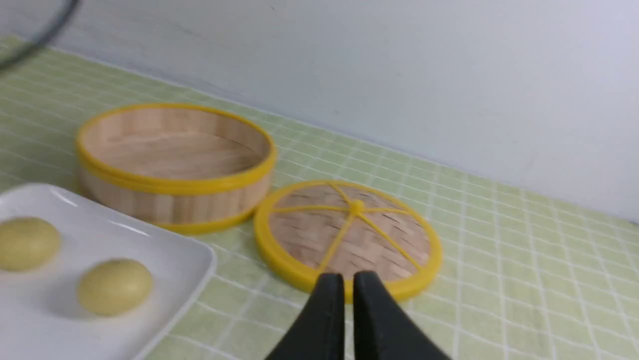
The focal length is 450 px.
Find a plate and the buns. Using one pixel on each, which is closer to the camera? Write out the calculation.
Plate: pixel (164, 255), depth ≈ 43.8 cm
Buns: pixel (27, 242), depth ≈ 37.0 cm
Compare the depths: 37.0 < 43.8
Closer to the camera: buns
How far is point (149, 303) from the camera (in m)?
0.39
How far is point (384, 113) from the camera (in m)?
0.78
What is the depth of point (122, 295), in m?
0.35
